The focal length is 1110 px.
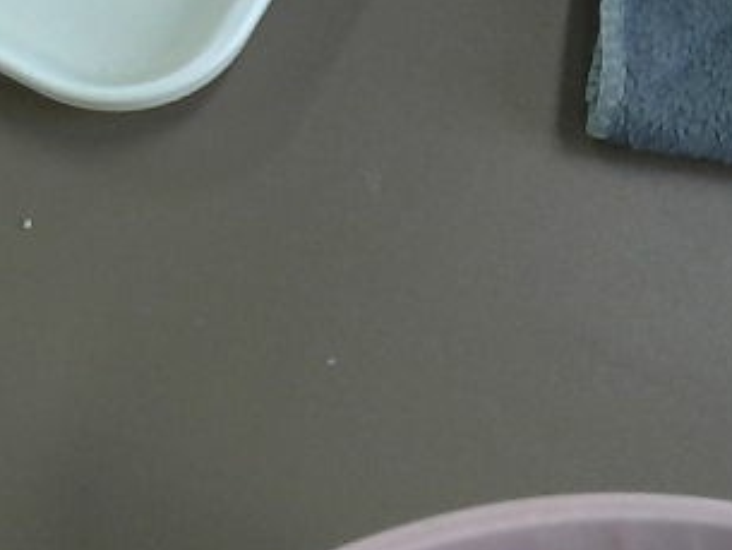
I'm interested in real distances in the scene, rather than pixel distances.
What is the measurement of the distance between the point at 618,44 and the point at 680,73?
0.053 ft

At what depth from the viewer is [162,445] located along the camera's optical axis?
24.1 centimetres

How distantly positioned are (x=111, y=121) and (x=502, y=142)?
91mm

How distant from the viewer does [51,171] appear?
258mm

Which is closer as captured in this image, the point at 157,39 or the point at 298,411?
the point at 298,411

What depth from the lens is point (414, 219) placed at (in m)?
0.259

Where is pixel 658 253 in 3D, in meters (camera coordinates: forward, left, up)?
(0.259, -0.068, 0.005)

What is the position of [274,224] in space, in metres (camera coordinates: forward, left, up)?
(0.257, 0.021, 0.011)

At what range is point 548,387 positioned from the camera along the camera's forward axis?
24.9cm

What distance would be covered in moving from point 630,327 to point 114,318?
117mm

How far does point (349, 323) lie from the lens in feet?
0.824

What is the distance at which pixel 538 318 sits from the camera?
25.3 cm

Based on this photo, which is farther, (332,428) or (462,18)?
(462,18)

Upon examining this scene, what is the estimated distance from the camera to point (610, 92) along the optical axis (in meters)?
0.255

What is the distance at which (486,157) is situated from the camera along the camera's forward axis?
10.41 inches

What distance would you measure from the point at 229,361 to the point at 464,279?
57mm

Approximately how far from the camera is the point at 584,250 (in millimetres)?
259

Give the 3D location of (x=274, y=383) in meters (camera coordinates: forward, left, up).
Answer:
(0.246, 0.020, -0.024)

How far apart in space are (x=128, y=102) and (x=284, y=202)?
41 millimetres

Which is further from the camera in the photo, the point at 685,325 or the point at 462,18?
the point at 462,18

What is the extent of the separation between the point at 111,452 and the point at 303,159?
80 mm
